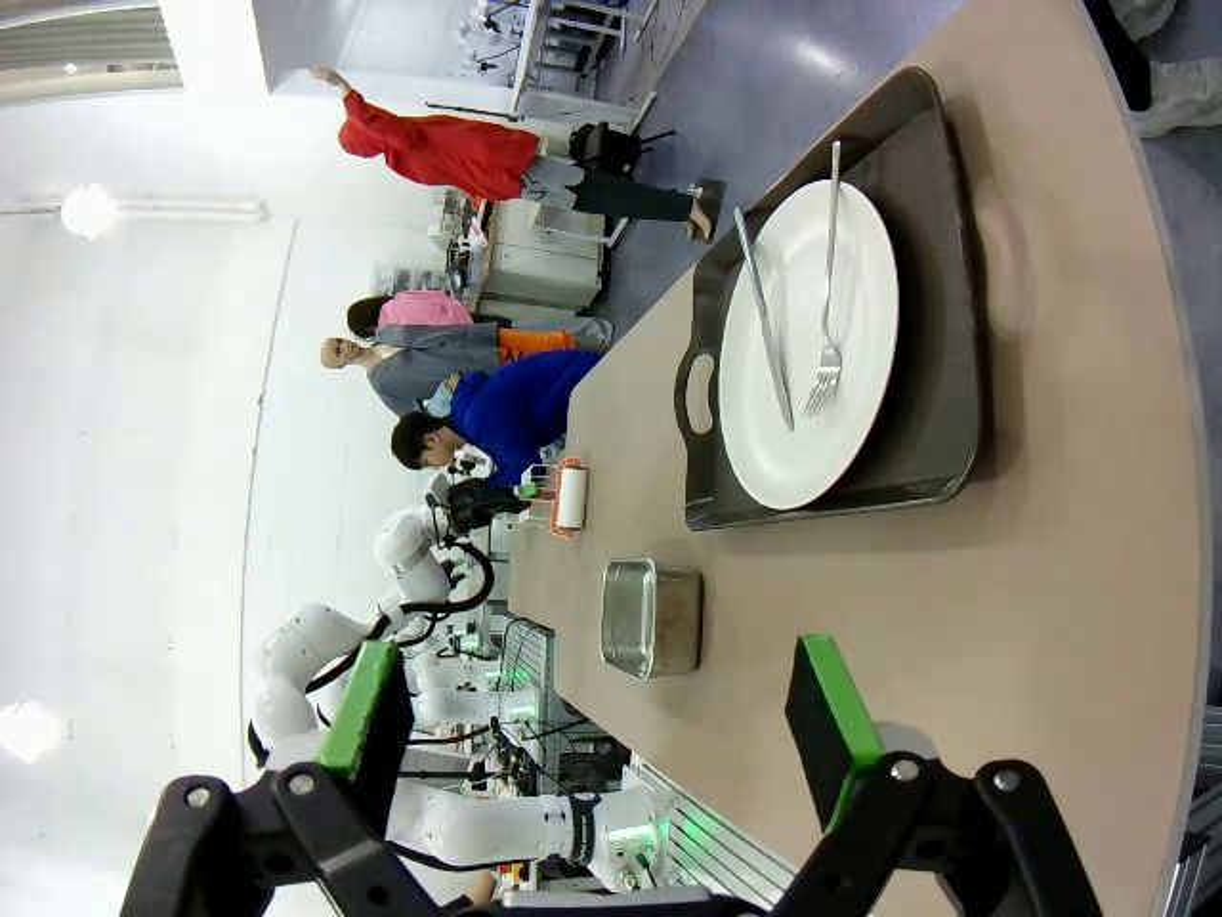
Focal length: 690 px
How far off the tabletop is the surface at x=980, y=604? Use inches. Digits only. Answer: 0
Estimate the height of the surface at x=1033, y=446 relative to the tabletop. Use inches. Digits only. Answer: 0
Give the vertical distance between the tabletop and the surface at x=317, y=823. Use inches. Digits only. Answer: 12
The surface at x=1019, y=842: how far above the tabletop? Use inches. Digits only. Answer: 9
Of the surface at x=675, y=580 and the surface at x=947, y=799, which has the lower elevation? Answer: surface at x=675, y=580
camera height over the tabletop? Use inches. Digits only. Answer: 12
